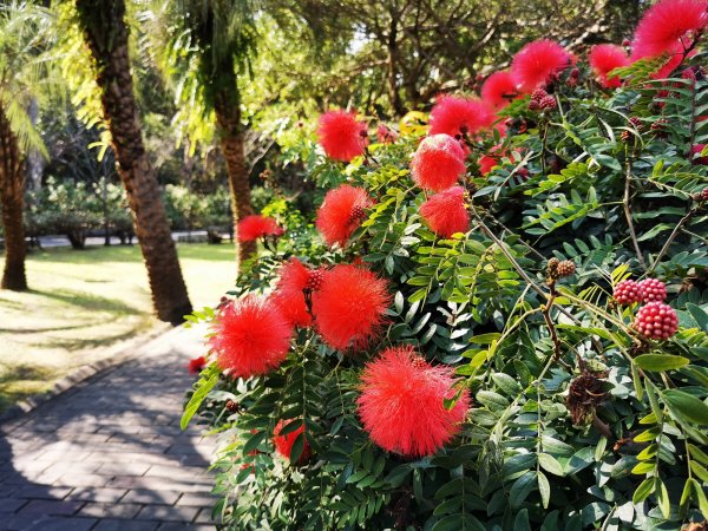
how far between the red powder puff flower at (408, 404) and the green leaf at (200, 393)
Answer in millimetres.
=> 188 mm
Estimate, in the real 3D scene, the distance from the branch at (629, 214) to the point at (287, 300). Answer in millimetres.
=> 295 mm
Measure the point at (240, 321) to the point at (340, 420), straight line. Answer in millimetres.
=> 114 mm
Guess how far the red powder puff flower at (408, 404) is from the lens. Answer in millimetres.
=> 538 mm
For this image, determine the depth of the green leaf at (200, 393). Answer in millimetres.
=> 624 mm
